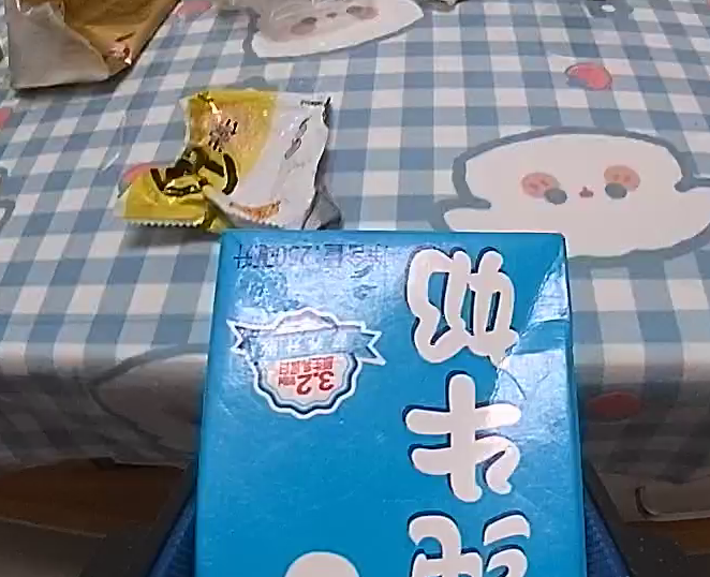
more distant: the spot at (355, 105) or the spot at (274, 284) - The spot at (355, 105).
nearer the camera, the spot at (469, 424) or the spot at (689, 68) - The spot at (469, 424).
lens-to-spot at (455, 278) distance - 11.4 cm.
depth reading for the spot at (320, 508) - 9.9 cm.
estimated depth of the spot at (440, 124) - 29.8 cm.
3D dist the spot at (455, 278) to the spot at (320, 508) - 4.5 cm.
